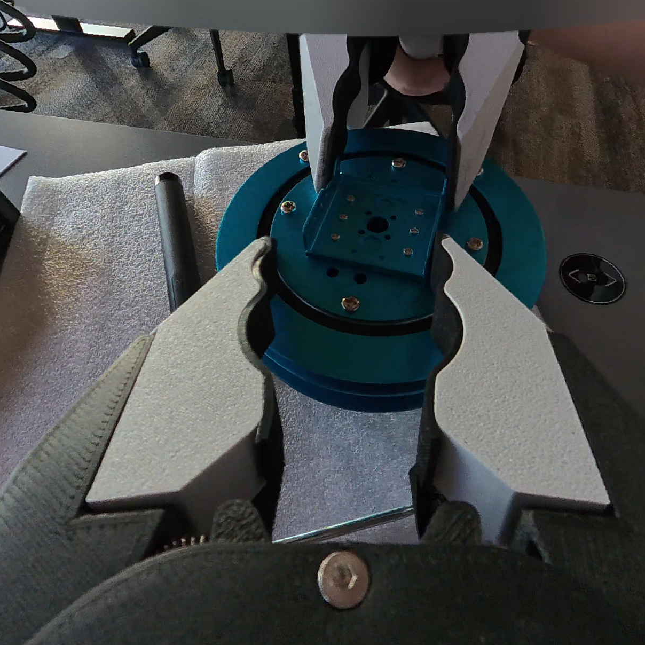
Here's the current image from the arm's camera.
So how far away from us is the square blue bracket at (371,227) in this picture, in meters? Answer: About 0.159 meters.
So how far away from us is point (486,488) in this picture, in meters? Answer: About 0.066 meters.
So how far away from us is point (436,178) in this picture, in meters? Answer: About 0.170 meters.
